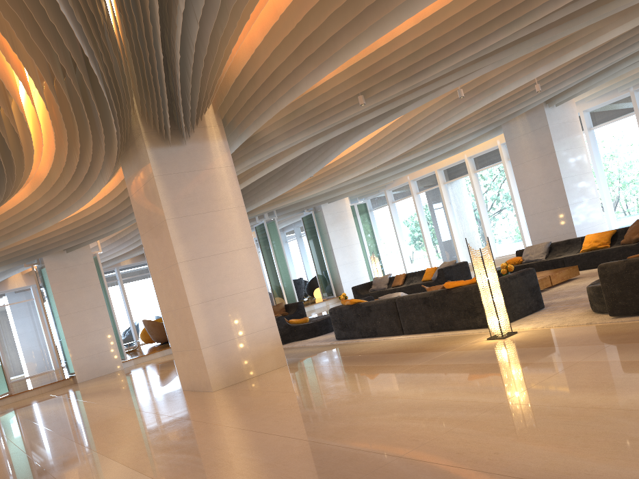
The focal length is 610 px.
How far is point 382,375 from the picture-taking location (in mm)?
6430

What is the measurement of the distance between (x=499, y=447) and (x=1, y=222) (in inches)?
474

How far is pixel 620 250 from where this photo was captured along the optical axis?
10346 millimetres

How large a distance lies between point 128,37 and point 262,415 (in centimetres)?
457

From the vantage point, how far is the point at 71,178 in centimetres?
1066

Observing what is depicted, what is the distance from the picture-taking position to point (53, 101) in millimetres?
8918

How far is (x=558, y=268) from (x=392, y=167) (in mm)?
8570

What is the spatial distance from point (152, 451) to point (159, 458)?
42 cm

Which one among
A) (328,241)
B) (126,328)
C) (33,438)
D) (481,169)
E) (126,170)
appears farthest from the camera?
(126,328)

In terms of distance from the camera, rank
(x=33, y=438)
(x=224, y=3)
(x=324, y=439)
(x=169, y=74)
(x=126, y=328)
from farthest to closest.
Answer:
(x=126, y=328), (x=33, y=438), (x=169, y=74), (x=224, y=3), (x=324, y=439)

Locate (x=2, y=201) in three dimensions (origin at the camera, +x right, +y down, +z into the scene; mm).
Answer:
(-5383, -632, 10637)

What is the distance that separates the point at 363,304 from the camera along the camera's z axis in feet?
31.4

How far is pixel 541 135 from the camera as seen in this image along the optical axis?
45.6ft

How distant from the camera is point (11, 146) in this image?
9849 millimetres

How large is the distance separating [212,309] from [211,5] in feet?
14.5

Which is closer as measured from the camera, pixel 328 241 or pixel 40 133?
pixel 40 133

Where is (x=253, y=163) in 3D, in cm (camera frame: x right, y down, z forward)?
(-125, -142, 1169)

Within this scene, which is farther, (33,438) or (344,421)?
(33,438)

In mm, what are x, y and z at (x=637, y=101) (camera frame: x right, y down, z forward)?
(7622, -3298, 14456)

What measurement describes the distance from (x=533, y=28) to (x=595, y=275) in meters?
4.29

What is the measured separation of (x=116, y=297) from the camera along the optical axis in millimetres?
24945

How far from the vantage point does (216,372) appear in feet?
28.1
